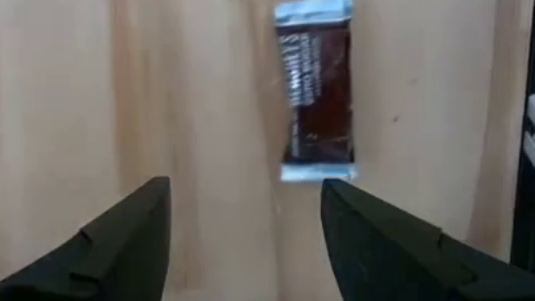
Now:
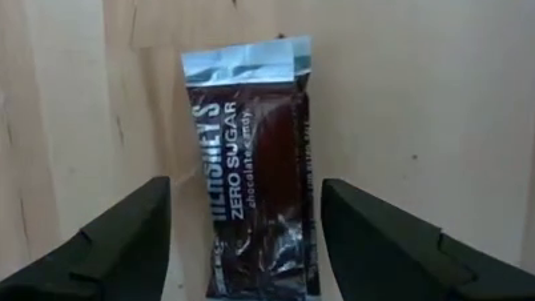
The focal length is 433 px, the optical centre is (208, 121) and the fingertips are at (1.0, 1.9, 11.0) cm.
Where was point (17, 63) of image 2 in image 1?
[173, 7]
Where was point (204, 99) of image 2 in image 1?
[286, 32]
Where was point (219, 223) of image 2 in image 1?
[297, 106]
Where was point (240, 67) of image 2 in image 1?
[308, 13]
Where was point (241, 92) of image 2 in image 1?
[310, 28]
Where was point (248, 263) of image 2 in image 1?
[314, 133]
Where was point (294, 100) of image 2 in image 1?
[342, 34]
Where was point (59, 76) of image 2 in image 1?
[197, 16]
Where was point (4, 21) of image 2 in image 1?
out of view
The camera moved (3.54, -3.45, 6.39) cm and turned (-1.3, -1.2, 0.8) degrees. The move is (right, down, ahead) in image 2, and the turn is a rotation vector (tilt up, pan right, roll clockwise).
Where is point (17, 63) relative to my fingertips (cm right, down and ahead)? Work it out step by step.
Match in image 1: (173, 7)
Lens distortion: small
Without the rotation = (173, 7) rotated by (1.3, 1.2, -0.8) degrees = (180, -3)
Parallax in x = 180 - 17 = 163 px
Pixels from centre = 180 - 208 = -28 px
Depth = (focal length * move right - pixels from centre * move ahead) / parallax = (433 * 3.54 - (-28) * 6.39) / 163 = (1532.82 - (-178.92)) / 163 = 1711.74 / 163 = 10.5 cm
Right of the camera = (x - centre x) * depth / focal length = (17 - 208) * 10.5 / 433 = -4.6 cm
Down from the camera = (y - centre y) * depth / focal length = (63 - 121) * 10.5 / 433 = -1.4 cm
Offset = (right, down, depth) - fingertips = (-4.6, -1.4, 10.5) - (1.0, 1.9, 11.0) = (-5.6, -3.3, -0.5) cm
If I closed now, would that point be between the fingertips? no
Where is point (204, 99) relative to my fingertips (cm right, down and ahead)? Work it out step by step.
Match in image 1: (286, 32)
Lens distortion: small
Without the rotation = (286, 32) rotated by (1.3, 1.2, -0.8) degrees = (294, 20)
Parallax in x = 294 - 204 = 90 px
Pixels from centre = 294 - 208 = 86 px
Depth = (focal length * move right - pixels from centre * move ahead) / parallax = (433 * 3.54 - 86 * 6.39) / 90 = (1532.82 - 549.54) / 90 = 983.28 / 90 = 10.9 cm
Right of the camera = (x - centre x) * depth / focal length = (204 - 208) * 10.9 / 433 = -0.1 cm
Down from the camera = (y - centre y) * depth / focal length = (99 - 121) * 10.9 / 433 = -0.6 cm
Offset = (right, down, depth) - fingertips = (-0.1, -0.6, 10.9) - (1.0, 1.9, 11.0) = (-1.1, -2.5, -0.1) cm
If I closed now, would that point be between the fingertips? no
